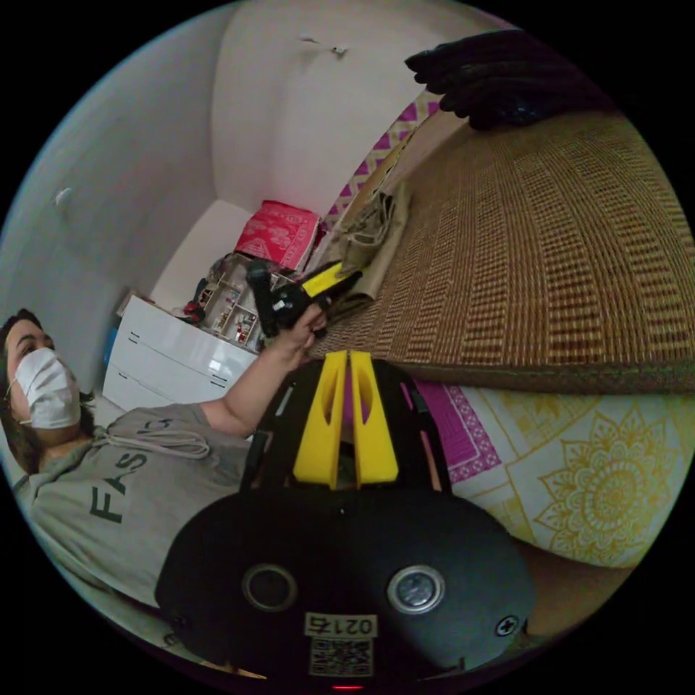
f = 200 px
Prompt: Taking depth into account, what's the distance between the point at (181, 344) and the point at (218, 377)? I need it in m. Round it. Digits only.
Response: 0.71

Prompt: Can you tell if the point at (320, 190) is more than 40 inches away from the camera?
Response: Yes

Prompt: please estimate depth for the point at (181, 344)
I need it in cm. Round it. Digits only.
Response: 224

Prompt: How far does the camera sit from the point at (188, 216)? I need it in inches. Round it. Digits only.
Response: 84

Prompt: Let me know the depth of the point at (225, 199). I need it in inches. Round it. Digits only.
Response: 99

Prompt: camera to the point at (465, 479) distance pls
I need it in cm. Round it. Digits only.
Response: 13

